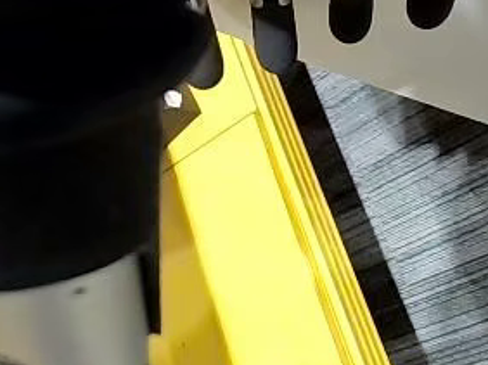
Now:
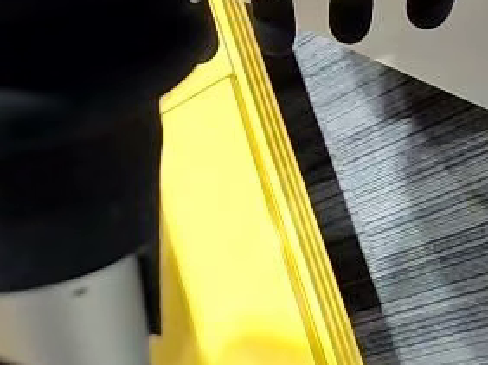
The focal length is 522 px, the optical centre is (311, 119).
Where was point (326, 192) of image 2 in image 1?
[353, 220]
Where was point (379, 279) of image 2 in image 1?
[412, 305]
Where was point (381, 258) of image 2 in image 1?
[412, 284]
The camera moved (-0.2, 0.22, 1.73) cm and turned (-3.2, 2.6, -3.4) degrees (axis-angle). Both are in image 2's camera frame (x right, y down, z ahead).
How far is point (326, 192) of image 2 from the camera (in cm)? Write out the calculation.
Same point in image 1: (353, 220)
Lens distortion: small
Without the rotation = (353, 220) rotated by (3.2, -2.6, 3.4) degrees = (324, 191)
Disparity in x = 324 - 326 = -2 px, too small to triangulate
Depth by eye ≈ 66.9 cm
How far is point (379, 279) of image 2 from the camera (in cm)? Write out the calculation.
Same point in image 1: (412, 305)
Lens distortion: small
Without the rotation = (412, 305) rotated by (3.2, -2.6, 3.4) degrees = (376, 276)
Disparity in x = 376 - 379 = -3 px, too small to triangulate
Depth by eye ≈ 62.9 cm
